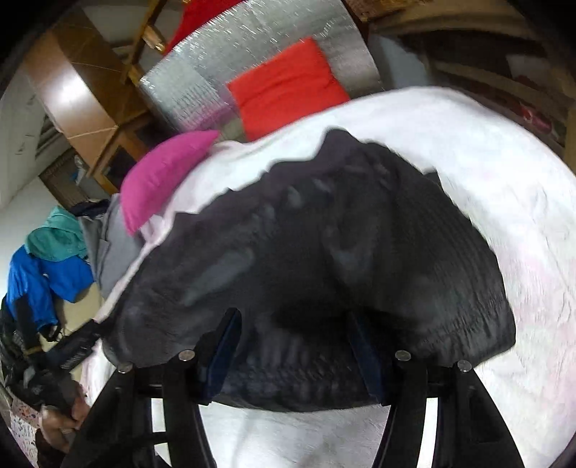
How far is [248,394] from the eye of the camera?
110 mm

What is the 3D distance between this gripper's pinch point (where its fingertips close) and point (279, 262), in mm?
42

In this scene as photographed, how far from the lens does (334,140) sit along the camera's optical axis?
26.2 cm

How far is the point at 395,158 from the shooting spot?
0.182m

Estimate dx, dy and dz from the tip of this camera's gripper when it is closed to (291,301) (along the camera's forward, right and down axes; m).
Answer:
(0.006, -0.001, -0.007)

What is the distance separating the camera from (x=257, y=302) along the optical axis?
14.5 cm

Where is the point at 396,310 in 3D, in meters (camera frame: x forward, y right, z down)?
(0.106, 0.056, 0.031)

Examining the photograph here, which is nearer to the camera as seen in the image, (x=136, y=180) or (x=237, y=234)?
(x=237, y=234)

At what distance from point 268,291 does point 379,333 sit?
81mm

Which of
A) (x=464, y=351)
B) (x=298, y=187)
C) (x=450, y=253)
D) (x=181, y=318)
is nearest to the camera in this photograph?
(x=464, y=351)

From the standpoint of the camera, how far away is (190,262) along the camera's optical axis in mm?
198

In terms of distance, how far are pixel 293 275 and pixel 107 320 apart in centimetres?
26.1

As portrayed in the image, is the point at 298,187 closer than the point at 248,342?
No

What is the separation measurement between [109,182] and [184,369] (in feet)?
4.315

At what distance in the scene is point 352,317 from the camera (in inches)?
4.01

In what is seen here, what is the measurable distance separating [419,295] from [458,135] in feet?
0.974

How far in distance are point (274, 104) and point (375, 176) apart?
65.8 cm

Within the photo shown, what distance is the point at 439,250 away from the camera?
0.109 meters

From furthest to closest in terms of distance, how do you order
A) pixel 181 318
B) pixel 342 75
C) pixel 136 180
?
pixel 342 75
pixel 136 180
pixel 181 318

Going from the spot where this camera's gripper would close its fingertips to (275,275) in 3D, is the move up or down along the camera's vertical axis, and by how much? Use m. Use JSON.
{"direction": "up", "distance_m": 0.022}

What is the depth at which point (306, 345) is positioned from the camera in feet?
0.379

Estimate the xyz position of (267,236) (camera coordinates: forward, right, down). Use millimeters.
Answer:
(177, -20, -14)

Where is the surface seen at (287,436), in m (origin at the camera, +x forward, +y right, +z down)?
(0.126, -0.003, 0.140)

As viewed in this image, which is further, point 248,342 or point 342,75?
point 342,75

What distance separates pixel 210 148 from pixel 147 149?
0.465 meters

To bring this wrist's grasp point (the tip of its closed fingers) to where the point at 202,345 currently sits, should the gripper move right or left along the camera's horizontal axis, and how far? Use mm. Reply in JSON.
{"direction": "left", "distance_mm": 38}

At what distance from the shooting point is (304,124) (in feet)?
1.721
